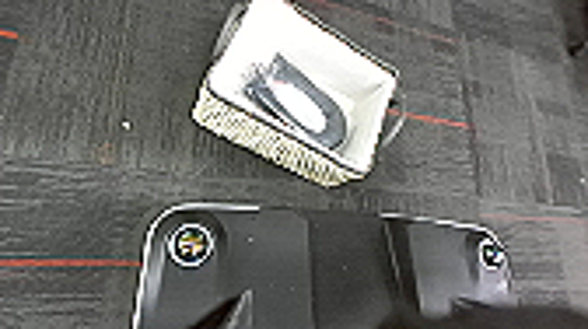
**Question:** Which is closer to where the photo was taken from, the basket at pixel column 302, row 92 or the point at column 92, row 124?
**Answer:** The point at column 92, row 124.

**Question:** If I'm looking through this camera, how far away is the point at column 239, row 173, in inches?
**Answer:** 29 inches.

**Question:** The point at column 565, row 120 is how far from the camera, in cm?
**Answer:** 129 centimeters.

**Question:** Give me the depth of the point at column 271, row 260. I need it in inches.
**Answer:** 18 inches.

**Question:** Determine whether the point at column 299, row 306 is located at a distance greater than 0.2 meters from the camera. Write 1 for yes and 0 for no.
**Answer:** 1

